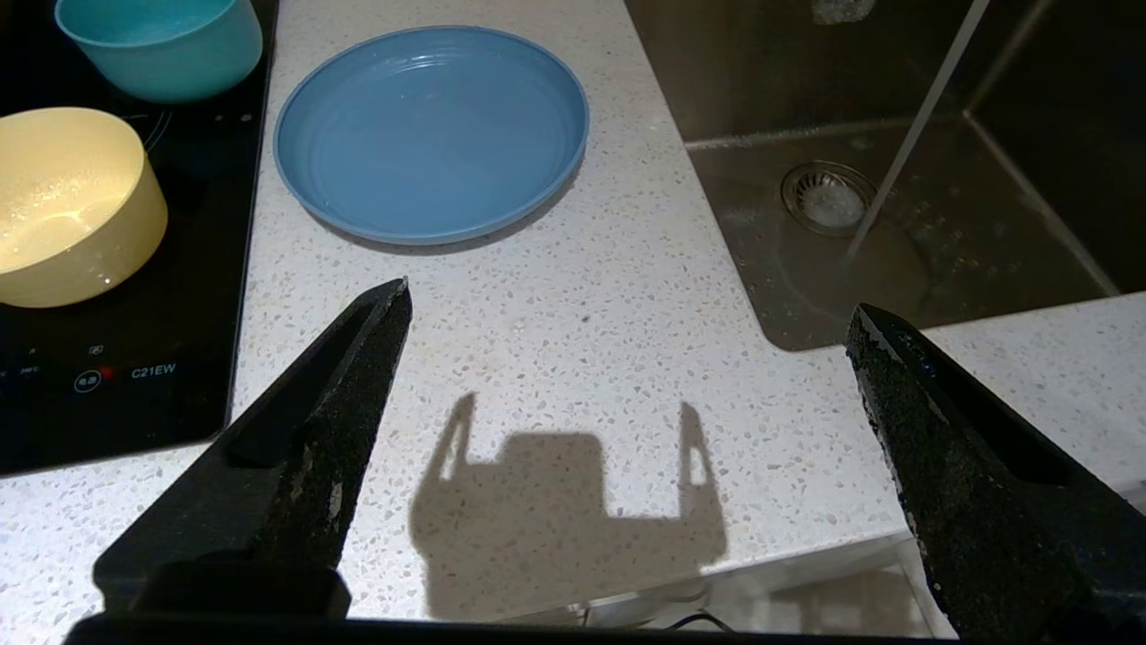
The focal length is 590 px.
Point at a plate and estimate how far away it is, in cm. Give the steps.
Position in the image: (430, 130)
Opposite edges: (274, 136), (586, 136)
Size in pixels = 586 - 274 = 312 px
Real size ≈ 19.7 cm
Depth = focal length * real size / size in pixels = 590 * 19.7 / 312 = 37.3 cm
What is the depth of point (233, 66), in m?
0.40
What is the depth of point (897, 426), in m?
0.10
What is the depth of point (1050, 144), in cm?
67.7
